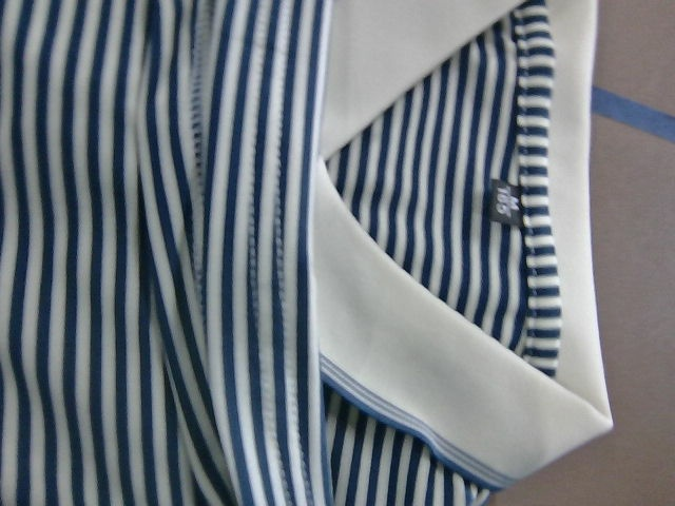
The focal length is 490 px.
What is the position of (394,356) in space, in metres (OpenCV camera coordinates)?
(0.017, 0.033, 0.151)

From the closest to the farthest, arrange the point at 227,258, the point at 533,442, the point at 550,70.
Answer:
the point at 227,258 < the point at 533,442 < the point at 550,70

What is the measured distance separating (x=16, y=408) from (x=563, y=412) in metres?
0.165

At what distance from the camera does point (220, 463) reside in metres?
0.140

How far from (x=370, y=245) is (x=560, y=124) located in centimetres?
8.4

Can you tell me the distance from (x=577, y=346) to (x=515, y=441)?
0.038 metres

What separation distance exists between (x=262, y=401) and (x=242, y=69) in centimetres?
9.2

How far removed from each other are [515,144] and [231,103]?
99 mm

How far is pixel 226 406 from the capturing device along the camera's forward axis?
0.428 feet

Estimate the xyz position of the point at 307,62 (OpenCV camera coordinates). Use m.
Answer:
(-0.009, -0.055, 0.142)

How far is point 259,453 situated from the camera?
0.132 m

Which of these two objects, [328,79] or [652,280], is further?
[652,280]

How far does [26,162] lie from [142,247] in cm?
4.0

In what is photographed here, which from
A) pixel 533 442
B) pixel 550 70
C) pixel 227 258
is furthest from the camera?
pixel 550 70

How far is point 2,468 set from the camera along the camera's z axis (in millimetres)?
135

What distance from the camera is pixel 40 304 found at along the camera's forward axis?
139 millimetres

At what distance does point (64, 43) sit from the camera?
139 mm

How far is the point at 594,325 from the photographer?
16.6 centimetres

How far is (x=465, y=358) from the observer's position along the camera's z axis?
0.152 m

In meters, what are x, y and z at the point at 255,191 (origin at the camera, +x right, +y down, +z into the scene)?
(-0.023, -0.017, 0.135)

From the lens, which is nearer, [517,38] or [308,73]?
[308,73]

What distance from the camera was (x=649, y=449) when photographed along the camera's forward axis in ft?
0.575

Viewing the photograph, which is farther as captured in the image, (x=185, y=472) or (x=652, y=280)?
(x=652, y=280)
